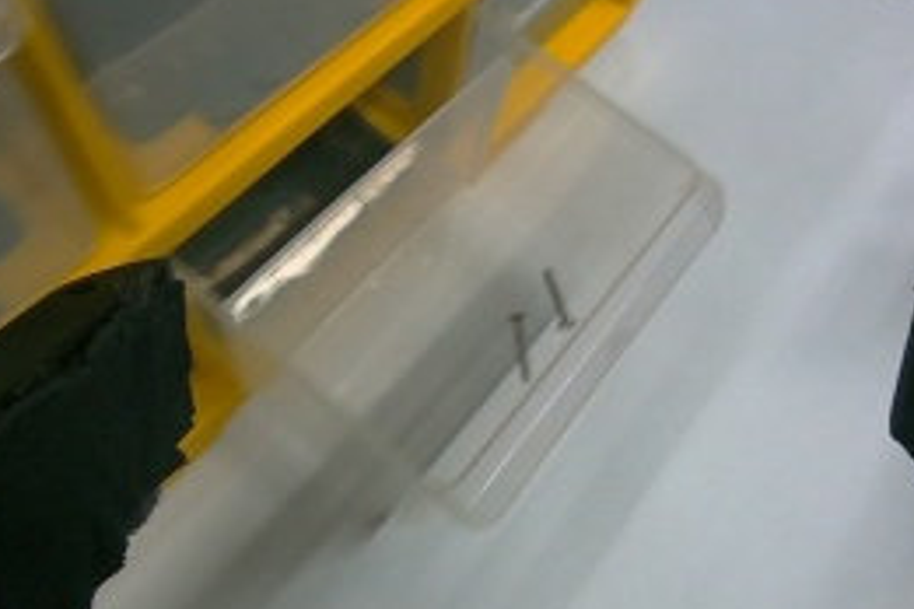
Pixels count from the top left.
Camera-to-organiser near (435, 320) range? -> 294 mm
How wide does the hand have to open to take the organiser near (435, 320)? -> 80 mm
